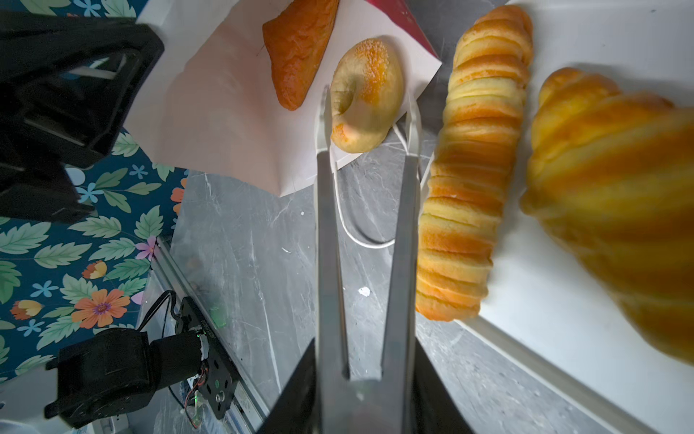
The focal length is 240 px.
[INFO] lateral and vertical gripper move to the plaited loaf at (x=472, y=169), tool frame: 7.2 cm to the right and 3.9 cm up
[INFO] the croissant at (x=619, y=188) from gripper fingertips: 12.8 cm
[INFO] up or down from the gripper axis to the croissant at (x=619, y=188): up
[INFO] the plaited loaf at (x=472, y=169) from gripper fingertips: 12.0 cm
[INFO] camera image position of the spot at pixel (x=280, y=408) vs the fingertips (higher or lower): lower
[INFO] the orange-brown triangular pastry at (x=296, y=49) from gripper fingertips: 29.7 cm
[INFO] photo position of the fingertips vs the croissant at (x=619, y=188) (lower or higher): lower
